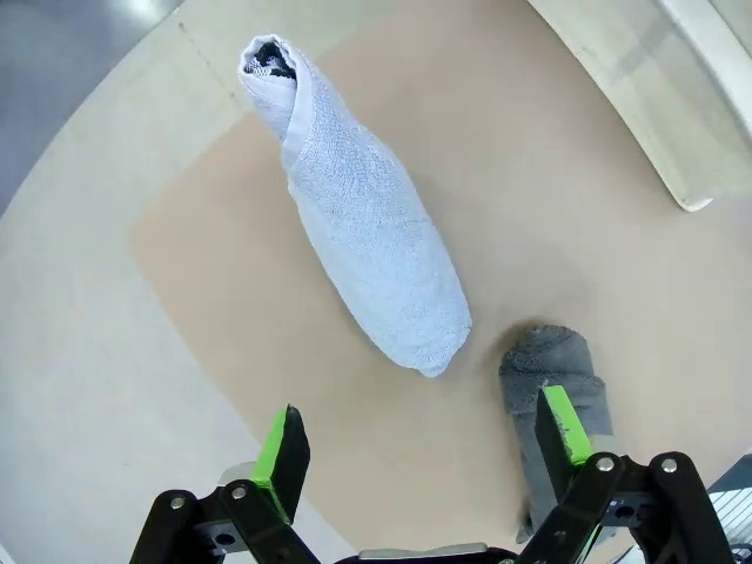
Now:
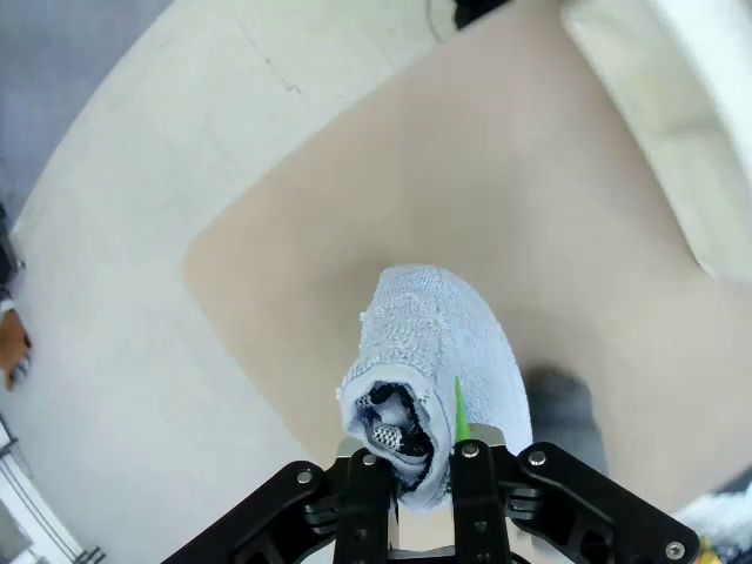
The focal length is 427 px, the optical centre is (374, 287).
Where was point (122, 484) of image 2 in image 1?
[85, 536]
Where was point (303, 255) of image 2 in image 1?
[260, 216]
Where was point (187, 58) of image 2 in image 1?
[154, 92]
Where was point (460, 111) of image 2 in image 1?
[420, 63]
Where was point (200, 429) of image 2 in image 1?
[162, 477]
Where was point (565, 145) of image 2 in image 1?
[527, 91]
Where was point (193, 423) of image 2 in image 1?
[155, 471]
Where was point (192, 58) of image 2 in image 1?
[158, 92]
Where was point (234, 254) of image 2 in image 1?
[188, 222]
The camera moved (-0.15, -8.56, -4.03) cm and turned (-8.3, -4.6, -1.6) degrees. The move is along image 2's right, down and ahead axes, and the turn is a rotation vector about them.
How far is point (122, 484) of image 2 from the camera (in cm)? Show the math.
Same point in image 1: (85, 536)
Lens distortion: too large to triangulate
Depth by eye ≈ 188.0 cm
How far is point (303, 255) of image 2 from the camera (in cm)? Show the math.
Same point in image 1: (260, 216)
Lens distortion: small
Without the rotation = (260, 216) rotated by (8.3, 4.6, 1.6) degrees = (296, 150)
Shift in y = 150 − 255 = -105 px
Pixels from centre = 150 − 287 = -137 px
Depth = (focal length × move down − pixels from centre × move ahead) / shift = (427 × (-8.56) − (-137) × (-4.03)) / (-105) = (-3655.12 − 552.11) / (-105) = -4207.23 / (-105) = 40.1 cm
